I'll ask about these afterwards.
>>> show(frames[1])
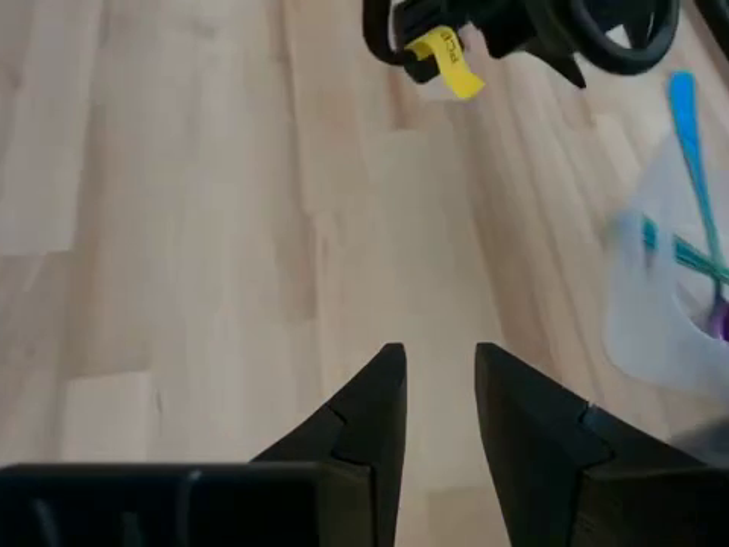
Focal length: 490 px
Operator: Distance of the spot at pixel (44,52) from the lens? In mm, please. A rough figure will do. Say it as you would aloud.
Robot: Three hundred sixty-six millimetres.
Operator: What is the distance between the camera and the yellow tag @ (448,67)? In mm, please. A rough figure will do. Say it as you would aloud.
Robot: Two hundred forty-nine millimetres.
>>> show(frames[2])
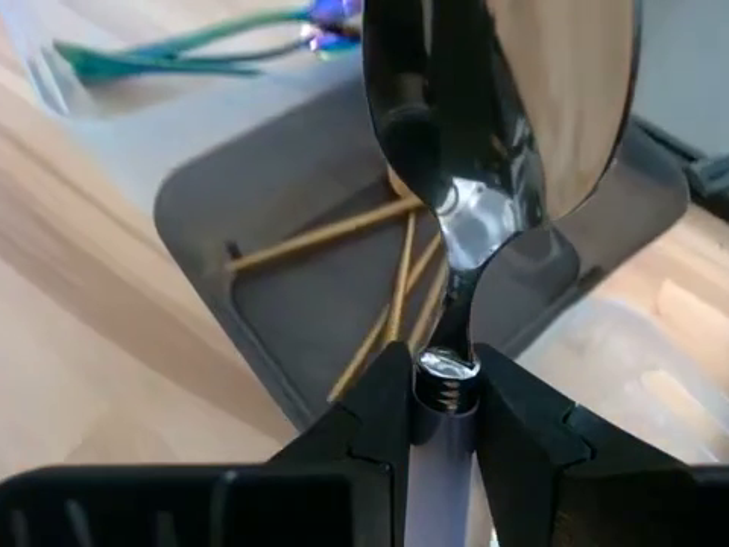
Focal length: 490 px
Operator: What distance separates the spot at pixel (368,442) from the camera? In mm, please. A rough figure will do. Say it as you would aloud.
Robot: Sixty-three millimetres.
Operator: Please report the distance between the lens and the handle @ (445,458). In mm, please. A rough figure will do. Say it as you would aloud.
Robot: Ninety millimetres.
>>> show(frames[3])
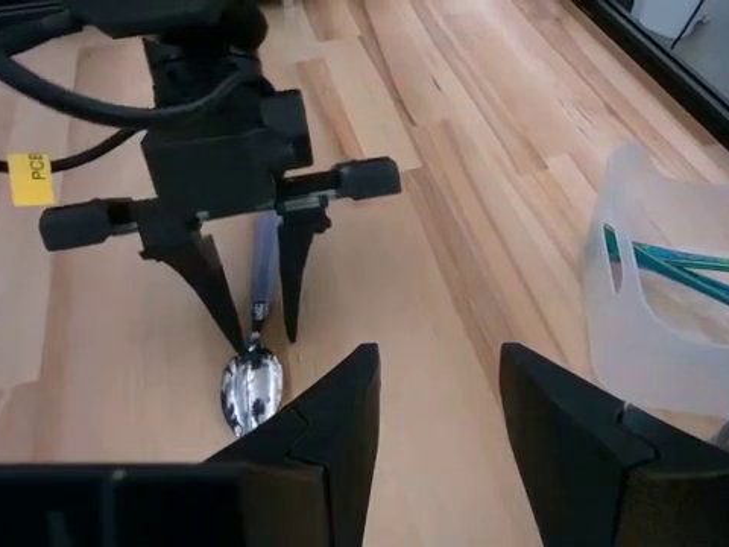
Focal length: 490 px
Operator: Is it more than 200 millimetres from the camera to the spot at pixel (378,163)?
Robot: Yep.
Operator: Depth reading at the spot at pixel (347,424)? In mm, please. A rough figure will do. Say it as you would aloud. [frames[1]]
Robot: Sixty-eight millimetres.
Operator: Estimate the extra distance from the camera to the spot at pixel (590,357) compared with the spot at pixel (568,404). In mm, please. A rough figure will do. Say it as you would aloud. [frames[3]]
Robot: Two hundred twelve millimetres.
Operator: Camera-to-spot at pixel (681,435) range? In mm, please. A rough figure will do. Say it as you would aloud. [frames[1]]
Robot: Two hundred seventy-five millimetres.
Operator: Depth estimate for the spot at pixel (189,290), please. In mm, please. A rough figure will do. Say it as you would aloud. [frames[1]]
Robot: Two hundred ninety-six millimetres.
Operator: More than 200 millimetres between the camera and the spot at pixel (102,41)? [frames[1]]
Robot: Yep.
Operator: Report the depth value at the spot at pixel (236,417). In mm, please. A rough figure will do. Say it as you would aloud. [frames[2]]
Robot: Two hundred thirty-six millimetres.
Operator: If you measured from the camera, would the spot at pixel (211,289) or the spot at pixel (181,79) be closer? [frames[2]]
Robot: The spot at pixel (211,289).
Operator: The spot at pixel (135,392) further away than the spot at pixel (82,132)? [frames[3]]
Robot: Nope.
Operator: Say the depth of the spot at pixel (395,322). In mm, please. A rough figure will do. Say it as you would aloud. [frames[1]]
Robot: Two hundred ninety-five millimetres.
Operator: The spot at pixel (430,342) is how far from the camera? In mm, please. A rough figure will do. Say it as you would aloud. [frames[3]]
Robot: Two hundred ninety-eight millimetres.
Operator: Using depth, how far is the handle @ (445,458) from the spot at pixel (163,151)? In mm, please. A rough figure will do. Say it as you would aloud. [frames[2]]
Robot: Two hundred sixty-four millimetres.
